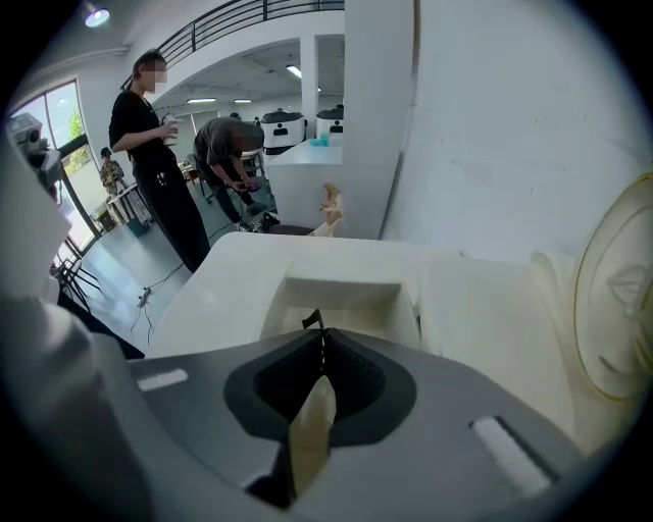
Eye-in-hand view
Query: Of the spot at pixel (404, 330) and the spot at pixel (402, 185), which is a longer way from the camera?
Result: The spot at pixel (402, 185).
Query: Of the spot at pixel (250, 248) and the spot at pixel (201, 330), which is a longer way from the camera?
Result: The spot at pixel (250, 248).
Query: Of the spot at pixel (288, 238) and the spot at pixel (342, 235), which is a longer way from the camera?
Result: The spot at pixel (342, 235).
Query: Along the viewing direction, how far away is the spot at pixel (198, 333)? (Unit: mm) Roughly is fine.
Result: Roughly 149mm.
